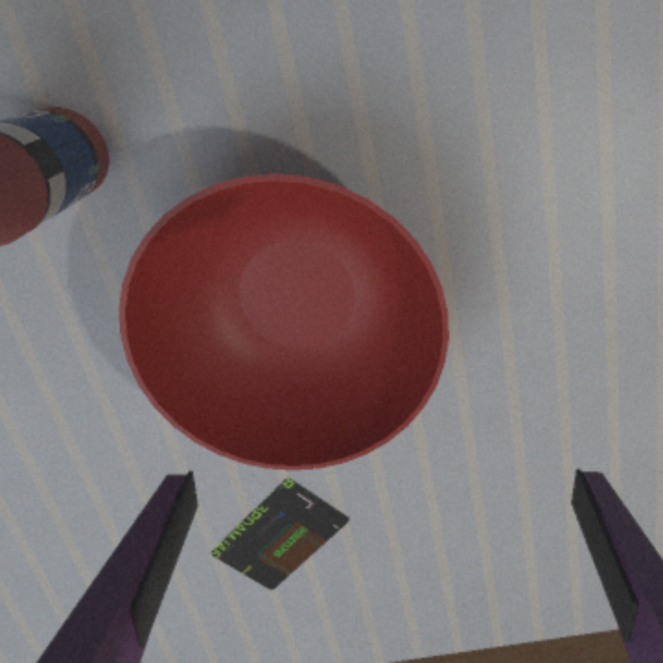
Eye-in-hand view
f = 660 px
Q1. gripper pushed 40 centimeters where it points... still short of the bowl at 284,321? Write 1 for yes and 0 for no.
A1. 0

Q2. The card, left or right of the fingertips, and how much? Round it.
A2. 7 centimeters to the left

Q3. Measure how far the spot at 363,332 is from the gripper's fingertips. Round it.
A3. approximately 21 centimeters

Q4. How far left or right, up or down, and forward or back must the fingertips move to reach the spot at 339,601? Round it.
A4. 3 centimeters to the left; 27 centimeters down; 21 centimeters forward

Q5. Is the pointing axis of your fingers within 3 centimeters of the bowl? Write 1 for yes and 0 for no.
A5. 0

